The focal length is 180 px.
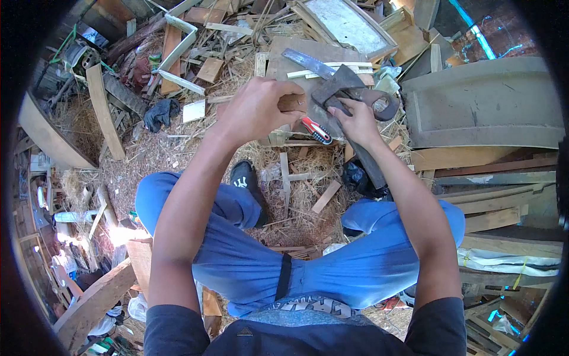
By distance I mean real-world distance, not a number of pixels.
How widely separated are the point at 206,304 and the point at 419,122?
1377 millimetres

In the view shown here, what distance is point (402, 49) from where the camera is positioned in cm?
59.1

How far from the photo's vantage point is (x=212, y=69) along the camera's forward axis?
2.143ft

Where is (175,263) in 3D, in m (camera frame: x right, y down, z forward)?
(-0.183, 0.127, 0.225)

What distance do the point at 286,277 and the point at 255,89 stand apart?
1.279 ft

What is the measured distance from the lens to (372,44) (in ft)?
1.484

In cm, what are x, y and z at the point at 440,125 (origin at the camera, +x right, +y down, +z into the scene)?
(63.5, -24.6, 55.8)

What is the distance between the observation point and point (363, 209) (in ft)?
1.927

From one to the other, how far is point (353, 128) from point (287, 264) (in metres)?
0.348

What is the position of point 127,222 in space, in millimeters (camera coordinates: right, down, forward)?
(-930, 224, 707)

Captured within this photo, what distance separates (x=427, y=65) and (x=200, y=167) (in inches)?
38.80

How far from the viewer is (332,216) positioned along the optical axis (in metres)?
0.750

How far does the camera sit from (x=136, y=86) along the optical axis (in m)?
0.669

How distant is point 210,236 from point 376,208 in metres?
0.471

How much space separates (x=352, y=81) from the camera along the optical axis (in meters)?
0.389

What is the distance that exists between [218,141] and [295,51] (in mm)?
369

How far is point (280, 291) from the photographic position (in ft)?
1.202

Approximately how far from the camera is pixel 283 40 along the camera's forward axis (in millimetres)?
402
